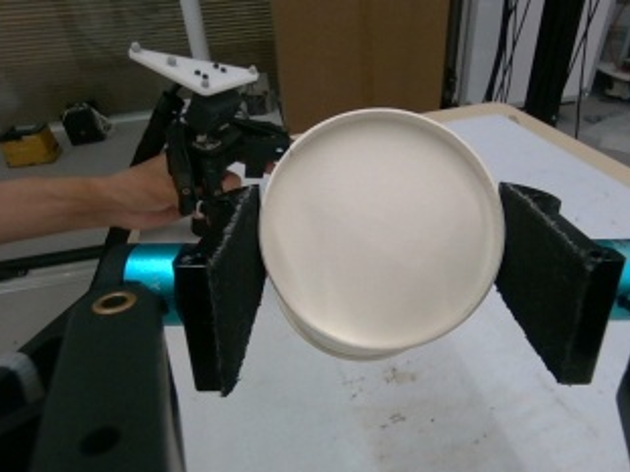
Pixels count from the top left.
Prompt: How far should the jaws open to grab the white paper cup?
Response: 5.6 cm

